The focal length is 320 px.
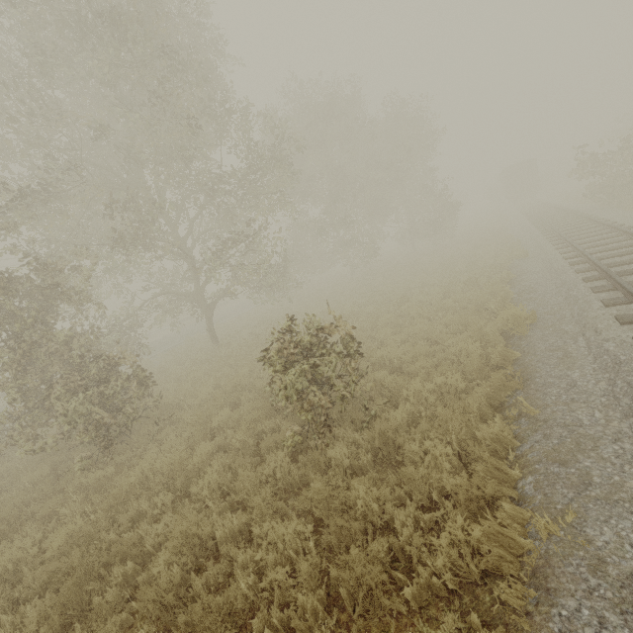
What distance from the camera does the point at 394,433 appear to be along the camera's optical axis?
18.6 feet

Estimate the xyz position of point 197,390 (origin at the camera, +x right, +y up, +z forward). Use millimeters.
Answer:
(-4225, -2612, 11219)

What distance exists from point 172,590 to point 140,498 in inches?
102

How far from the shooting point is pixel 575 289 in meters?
8.19

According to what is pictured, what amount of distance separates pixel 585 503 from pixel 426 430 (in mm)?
2283

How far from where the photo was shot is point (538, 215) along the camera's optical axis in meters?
24.9

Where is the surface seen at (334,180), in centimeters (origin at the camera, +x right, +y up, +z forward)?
(123, 913, 2125)

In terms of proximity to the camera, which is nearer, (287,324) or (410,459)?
(410,459)

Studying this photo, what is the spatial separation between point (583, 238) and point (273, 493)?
595 inches

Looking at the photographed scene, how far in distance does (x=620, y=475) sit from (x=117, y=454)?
9.94 m

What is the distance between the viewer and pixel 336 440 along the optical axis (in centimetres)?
609

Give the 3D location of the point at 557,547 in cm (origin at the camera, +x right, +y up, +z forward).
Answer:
(222, -212, 291)

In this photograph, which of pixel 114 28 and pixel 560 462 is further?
pixel 114 28

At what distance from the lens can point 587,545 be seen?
2.82m

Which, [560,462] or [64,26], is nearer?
[560,462]

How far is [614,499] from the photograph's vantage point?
3100 millimetres

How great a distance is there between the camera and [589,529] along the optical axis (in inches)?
115

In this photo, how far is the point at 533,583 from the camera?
282 cm

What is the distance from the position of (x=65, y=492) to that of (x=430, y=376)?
28.5 feet

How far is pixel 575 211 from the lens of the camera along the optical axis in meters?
20.6

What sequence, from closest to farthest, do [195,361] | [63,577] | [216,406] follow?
[63,577]
[216,406]
[195,361]

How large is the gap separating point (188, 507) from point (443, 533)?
14.2ft

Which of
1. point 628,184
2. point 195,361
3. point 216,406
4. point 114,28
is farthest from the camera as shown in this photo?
point 628,184
